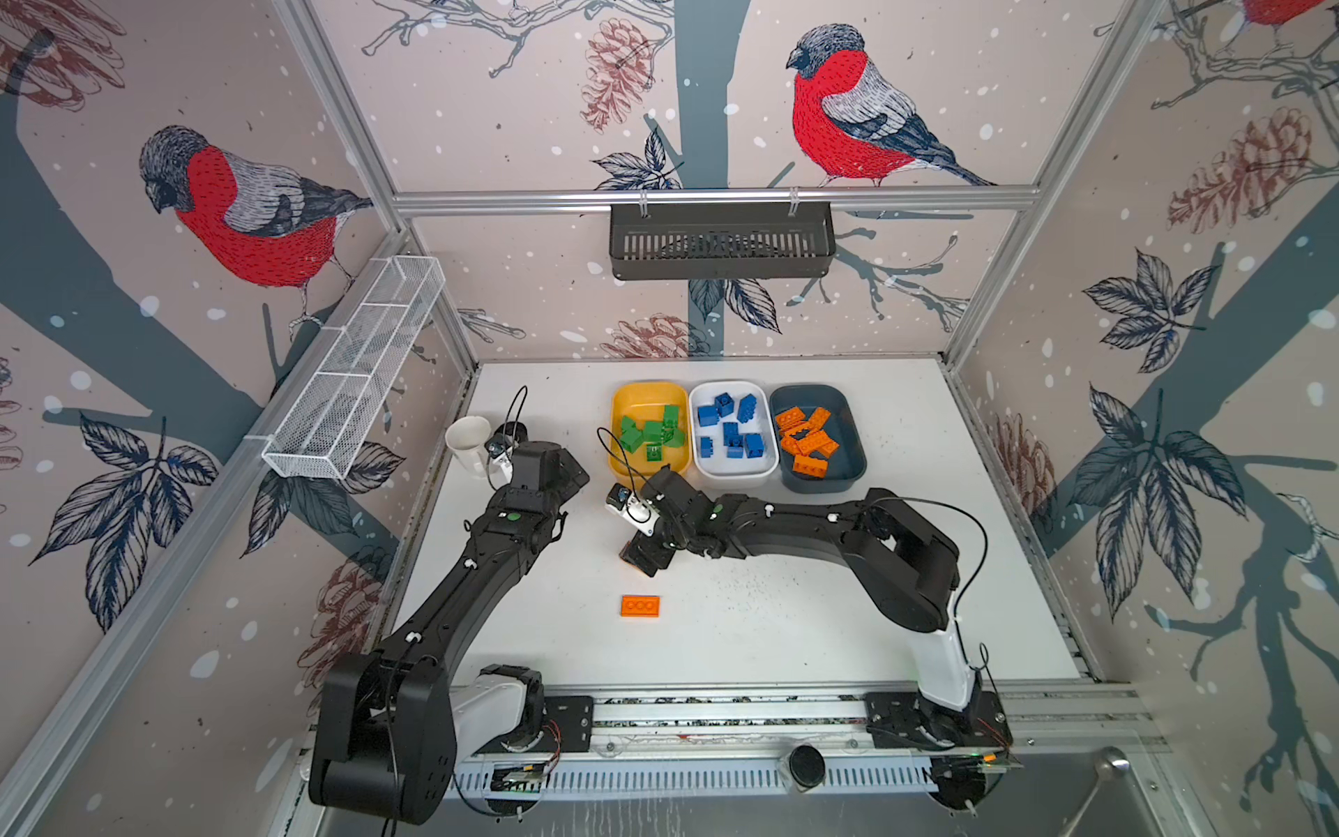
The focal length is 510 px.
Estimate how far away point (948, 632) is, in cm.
54.7
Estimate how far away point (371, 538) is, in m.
0.906
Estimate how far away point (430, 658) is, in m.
0.431
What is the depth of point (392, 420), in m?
0.976
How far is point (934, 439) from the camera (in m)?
1.088
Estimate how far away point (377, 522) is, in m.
0.924
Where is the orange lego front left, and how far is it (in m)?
(632, 605), 0.854 m
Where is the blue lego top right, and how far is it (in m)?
(754, 444), 1.052 m
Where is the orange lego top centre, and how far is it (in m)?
(814, 466), 1.017 m
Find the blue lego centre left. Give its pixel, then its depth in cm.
(708, 415), 111.7 cm
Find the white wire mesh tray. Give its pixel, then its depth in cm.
(394, 297), 91.5 cm
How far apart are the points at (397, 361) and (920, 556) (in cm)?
79.1
